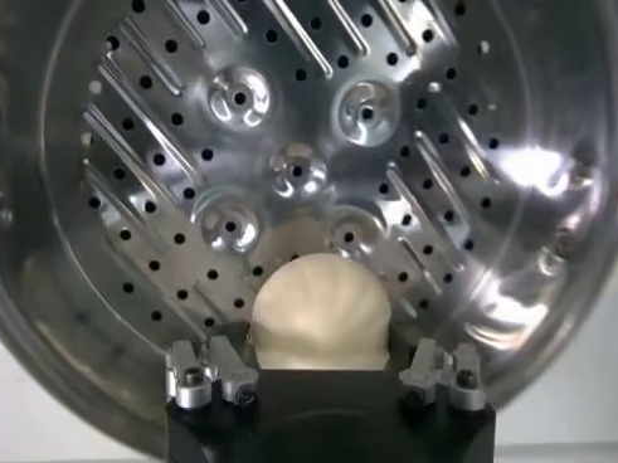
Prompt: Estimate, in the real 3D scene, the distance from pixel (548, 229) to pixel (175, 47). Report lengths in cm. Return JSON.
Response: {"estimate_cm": 22.7}

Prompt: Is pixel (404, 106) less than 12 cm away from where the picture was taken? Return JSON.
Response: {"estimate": false}

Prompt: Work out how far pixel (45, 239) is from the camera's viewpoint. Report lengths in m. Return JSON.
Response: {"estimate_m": 0.208}

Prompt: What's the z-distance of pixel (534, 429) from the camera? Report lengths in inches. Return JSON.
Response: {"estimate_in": 19.3}

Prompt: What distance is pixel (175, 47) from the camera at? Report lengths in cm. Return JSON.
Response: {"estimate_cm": 21.6}

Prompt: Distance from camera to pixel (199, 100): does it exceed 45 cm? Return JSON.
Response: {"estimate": false}

